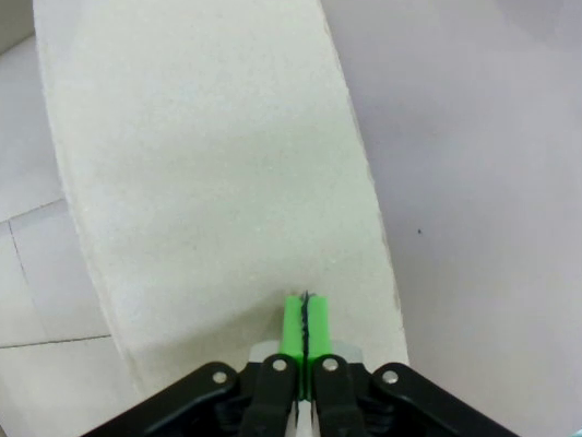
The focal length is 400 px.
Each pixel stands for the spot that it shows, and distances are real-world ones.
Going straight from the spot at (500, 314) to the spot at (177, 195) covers 22.5 centimeters.
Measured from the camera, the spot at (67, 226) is 23.0 centimeters away.
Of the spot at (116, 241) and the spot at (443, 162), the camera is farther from the spot at (443, 162).
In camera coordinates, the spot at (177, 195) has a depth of 12.9 centimeters.
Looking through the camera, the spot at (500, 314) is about 23.6 centimeters away.
